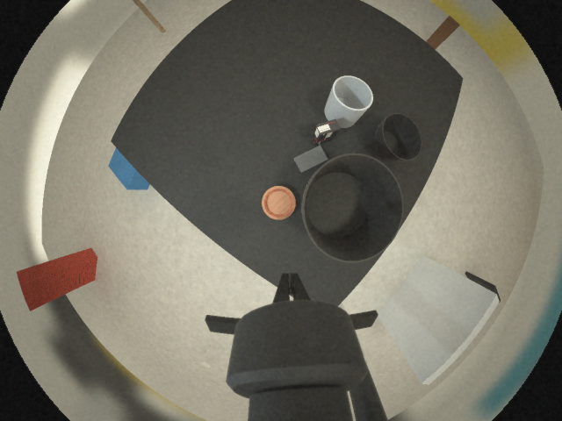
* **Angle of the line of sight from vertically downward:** 6 deg
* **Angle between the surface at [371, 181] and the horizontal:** 82 deg
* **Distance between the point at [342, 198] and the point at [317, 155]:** 102 mm
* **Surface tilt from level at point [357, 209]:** 0 deg
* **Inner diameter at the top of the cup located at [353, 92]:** 70 mm
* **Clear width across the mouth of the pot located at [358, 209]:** 158 mm
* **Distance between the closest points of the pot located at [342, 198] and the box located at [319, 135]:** 50 mm
